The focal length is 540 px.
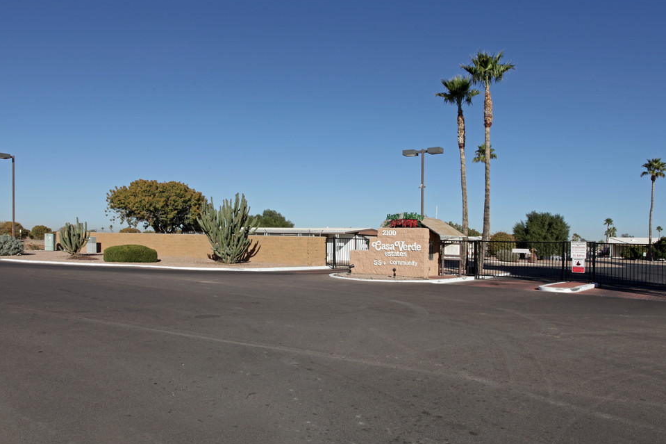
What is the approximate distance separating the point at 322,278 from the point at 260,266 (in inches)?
350

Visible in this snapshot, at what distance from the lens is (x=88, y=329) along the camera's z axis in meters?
9.79

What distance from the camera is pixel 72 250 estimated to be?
3715 cm

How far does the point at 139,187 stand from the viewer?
6487 cm

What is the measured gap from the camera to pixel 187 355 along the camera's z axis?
314 inches

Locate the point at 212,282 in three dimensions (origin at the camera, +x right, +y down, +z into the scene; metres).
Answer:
(-4.51, 2.26, 20.19)

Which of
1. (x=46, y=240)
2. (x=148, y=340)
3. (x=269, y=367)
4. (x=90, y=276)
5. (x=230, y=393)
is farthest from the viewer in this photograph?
(x=46, y=240)

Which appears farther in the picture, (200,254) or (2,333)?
(200,254)

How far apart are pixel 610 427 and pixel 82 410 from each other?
5.22 meters

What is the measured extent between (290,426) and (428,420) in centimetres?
137

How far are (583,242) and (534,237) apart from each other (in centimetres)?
3987

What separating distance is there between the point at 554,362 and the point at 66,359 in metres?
6.98

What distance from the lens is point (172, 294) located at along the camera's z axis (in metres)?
15.6

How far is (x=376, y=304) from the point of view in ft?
46.9

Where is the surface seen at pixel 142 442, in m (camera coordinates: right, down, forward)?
(-1.66, 1.92, 4.69)

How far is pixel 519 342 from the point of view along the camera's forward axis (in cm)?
941

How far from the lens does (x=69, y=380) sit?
21.4ft

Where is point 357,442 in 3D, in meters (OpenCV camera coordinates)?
(0.22, 1.95, 4.81)

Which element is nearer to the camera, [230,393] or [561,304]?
[230,393]

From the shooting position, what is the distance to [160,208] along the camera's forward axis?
64759mm

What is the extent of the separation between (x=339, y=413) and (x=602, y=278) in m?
25.2

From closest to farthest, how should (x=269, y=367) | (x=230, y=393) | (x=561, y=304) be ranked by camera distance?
(x=230, y=393) < (x=269, y=367) < (x=561, y=304)

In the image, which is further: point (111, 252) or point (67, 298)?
point (111, 252)
